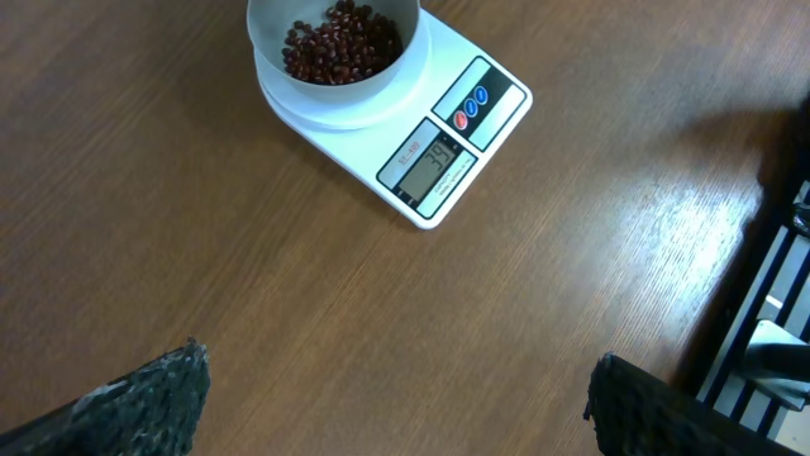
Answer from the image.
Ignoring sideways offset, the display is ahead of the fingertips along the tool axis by 25 cm.
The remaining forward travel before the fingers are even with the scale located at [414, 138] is 26 cm.
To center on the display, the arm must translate right.
